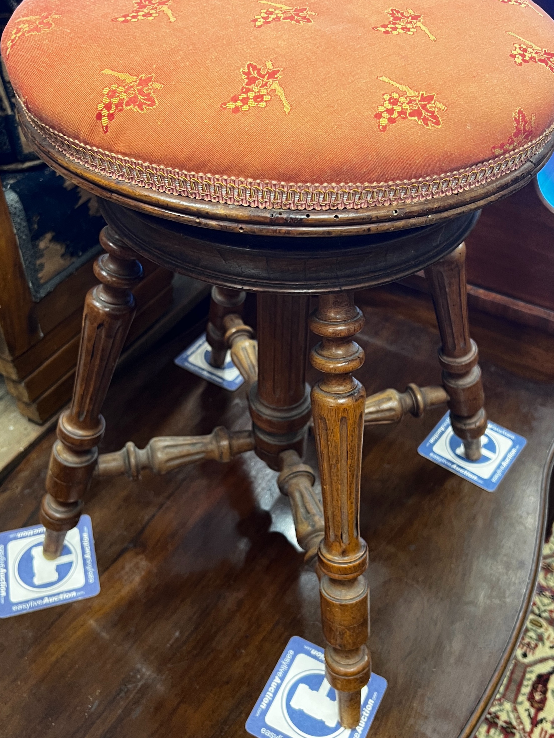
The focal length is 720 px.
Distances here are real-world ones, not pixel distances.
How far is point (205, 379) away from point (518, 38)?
75 cm

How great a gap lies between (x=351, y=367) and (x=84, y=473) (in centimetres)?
39

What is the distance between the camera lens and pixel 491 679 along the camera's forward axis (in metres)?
0.85

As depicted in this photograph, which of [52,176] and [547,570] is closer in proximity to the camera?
[52,176]

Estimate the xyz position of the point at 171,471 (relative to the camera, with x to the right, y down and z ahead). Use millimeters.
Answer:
(-137, 132, 940)

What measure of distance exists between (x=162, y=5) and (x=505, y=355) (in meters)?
0.85

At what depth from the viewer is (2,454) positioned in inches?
41.8

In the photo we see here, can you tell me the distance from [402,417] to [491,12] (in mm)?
545

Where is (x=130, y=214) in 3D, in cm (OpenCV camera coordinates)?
(-13, -14, 64)

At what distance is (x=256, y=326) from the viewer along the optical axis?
1.32 metres

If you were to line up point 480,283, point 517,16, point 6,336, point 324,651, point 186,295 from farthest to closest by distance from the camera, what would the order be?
point 186,295
point 480,283
point 6,336
point 324,651
point 517,16

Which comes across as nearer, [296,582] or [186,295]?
[296,582]

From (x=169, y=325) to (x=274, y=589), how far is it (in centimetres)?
58

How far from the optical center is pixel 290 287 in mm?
568

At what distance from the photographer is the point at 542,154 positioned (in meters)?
0.55

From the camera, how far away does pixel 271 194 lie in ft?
1.51

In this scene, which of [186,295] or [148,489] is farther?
[186,295]

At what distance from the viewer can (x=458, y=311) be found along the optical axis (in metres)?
0.87

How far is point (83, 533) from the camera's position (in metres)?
0.97

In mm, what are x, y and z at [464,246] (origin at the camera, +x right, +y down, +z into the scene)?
(243, -159, 922)

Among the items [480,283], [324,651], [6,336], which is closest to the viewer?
[324,651]

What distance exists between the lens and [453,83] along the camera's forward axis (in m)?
0.50

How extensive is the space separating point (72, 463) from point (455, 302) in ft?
1.60
